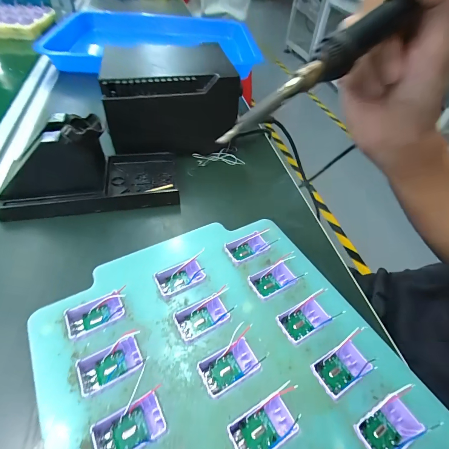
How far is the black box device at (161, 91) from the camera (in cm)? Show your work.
Opposite edges: (101, 92), (241, 92)
Real size ≈ 16.6 cm
Size in pixels = 241 − 101 = 140 px
Focal length ≈ 270 px
Depth = focal length × real size / size in pixels = 270 × 16.6 / 140 = 32.0 cm
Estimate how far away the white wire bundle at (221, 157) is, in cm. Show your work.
Opposite edges: (197, 162), (243, 161)
Real size ≈ 5.6 cm
Size in pixels = √((243 − 197)² + (162 − 161)²) = 46 px
Depth = focal length × real size / size in pixels = 270 × 5.6 / 46 = 32.9 cm
